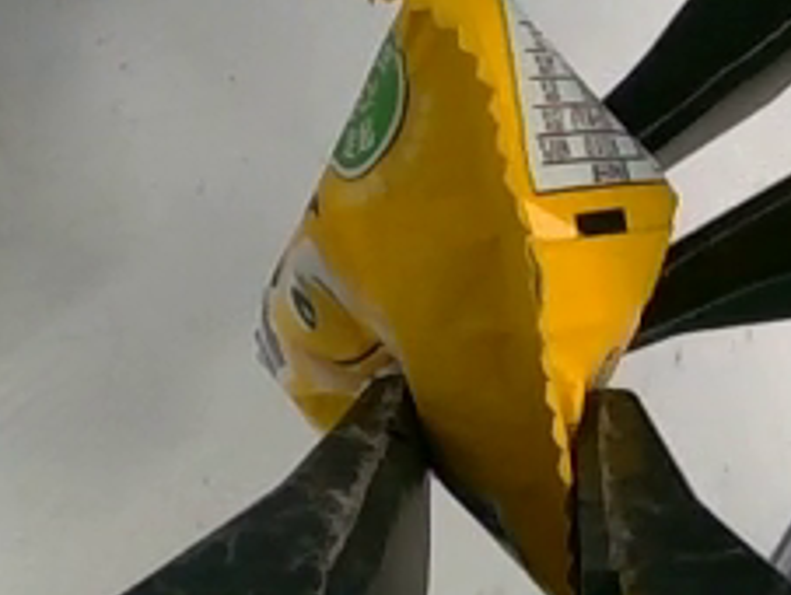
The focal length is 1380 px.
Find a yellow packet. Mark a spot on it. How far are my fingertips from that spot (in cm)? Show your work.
Where the fingertips would meet: at (508, 417), depth ~ 14.9 cm
Yellow packet: at (481, 246), depth ~ 11.6 cm
Ahead = object depth - fingertip depth = 11.6 - 14.9 = -3.3 cm
Right of the fingertips ~ -0.1 cm
Down from the fingertips ~ -1.8 cm
Distance = sqrt(ahead**2 + right**2 + down**2) = sqrt((-3.3)**2 + (-0.1)**2 + (-1.8)**2) = 3.8 cm
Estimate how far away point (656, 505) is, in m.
0.105
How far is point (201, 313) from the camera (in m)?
0.295
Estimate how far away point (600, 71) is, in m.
0.419
